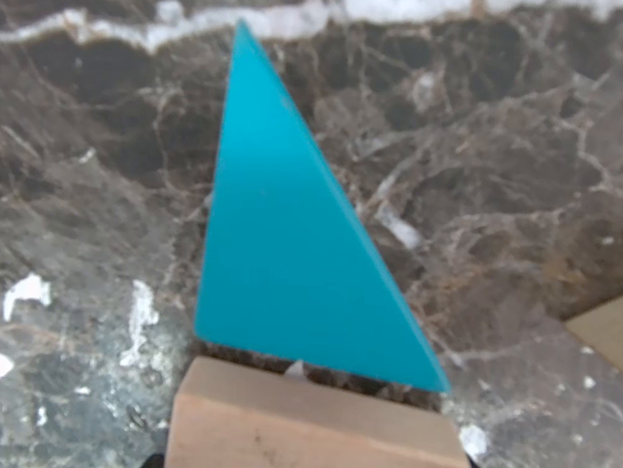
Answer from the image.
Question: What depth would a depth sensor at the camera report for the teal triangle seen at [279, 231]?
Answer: 5.6 centimetres

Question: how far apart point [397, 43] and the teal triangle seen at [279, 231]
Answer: 4.6 centimetres

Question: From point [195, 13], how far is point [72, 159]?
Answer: 3.7 centimetres

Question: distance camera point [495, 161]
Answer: 8.5 centimetres

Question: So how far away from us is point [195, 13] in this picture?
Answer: 7.7 centimetres

